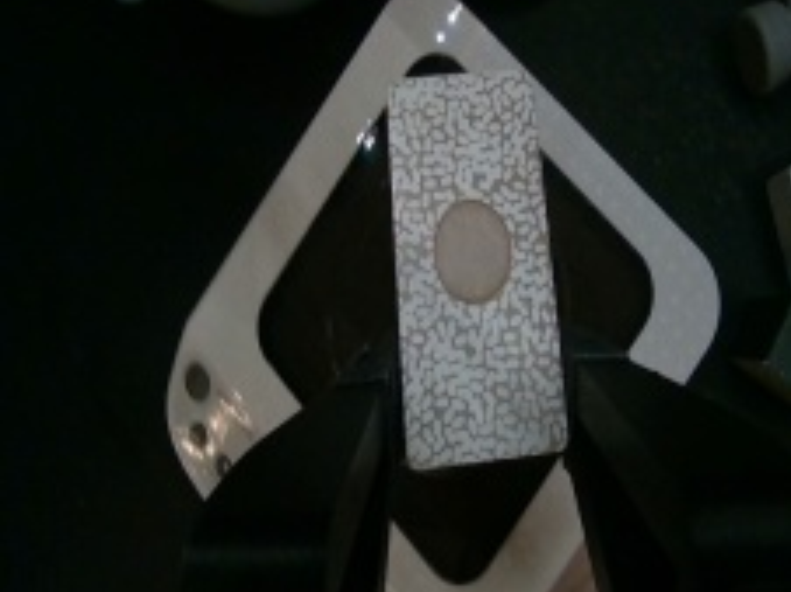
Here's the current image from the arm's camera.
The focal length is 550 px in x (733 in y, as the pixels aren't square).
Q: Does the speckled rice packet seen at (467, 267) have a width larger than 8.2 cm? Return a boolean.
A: false
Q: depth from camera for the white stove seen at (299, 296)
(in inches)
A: 9.1 in
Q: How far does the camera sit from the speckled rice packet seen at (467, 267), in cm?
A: 12.3 cm
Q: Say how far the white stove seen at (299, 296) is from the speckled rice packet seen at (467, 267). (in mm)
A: 127 mm
